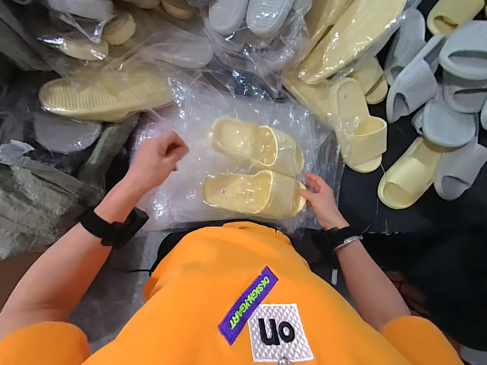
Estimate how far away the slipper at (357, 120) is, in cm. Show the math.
Edge pixels: (342, 79), (373, 170)
Physical size parallel to the image plane ≈ 24.8 cm
Size in pixels = sqrt((373 - 342)^2 + (170 - 79)^2) = 96 px
Focal length ≈ 210 px
Depth = focal length * physical size / size in pixels = 210 * 24.8 / 96 = 54.2 cm
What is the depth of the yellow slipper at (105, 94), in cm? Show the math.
Edge pixels: (38, 96), (172, 96)
Physical size parallel to the image plane ≈ 28.6 cm
Size in pixels = 172 - 38 = 134 px
Depth = focal length * physical size / size in pixels = 210 * 28.6 / 134 = 44.8 cm
